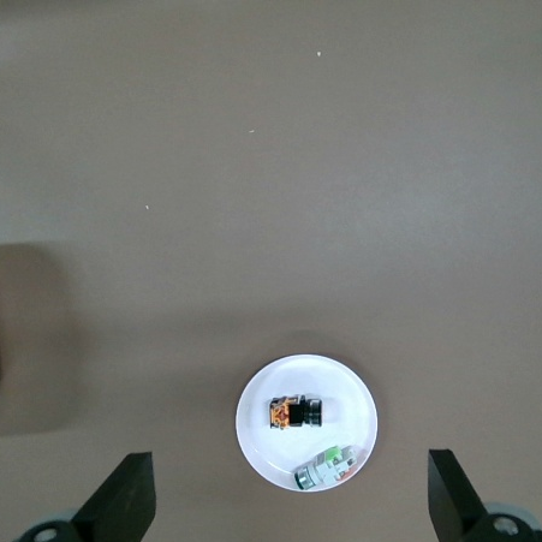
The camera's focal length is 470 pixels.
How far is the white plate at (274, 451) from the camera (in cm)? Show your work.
Real size: about 18.3 cm
Opposite edges: (238, 436), (374, 405)
Size in pixels = sqrt((374 - 238)^2 + (436 - 405)^2) = 139 px
Depth = focal length * real size / size in pixels = 470 * 18.3 / 139 = 61.9 cm
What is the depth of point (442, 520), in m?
0.131
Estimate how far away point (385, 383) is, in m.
0.615
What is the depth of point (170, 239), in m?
0.607
